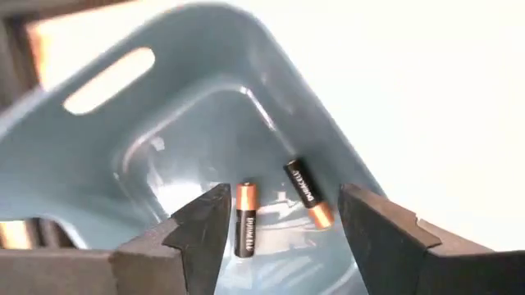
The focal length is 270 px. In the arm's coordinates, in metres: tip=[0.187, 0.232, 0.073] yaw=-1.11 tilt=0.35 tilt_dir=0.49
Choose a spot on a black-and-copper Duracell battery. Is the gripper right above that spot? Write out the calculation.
Black-and-copper Duracell battery: pixel (299, 176)
Going straight down, the gripper lands at: (280, 176)
Offset right in the image ≈ 0.013 m
Offset up in the image ≈ 0.001 m
Image right, in the arm's axes = (cos(yaw), sin(yaw)) = (cos(-1.11), sin(-1.11)) = (0.445, -0.896)
Image up, in the arm's axes = (-sin(yaw), cos(yaw)) = (0.896, 0.445)
Move = offset right * image right + offset up * image up = 0.013 * (0.445, -0.896) + 0.001 * (0.896, 0.445) = (0.007, -0.011) m
Target = tip + move = (0.187, 0.232) + (0.007, -0.011) = (0.194, 0.221) m
Length of the move = sqrt(0.007^2 + (-0.011)^2) = 0.013 m
Lined up (within 0.02 m)? 0.013 < 0.02, so yes
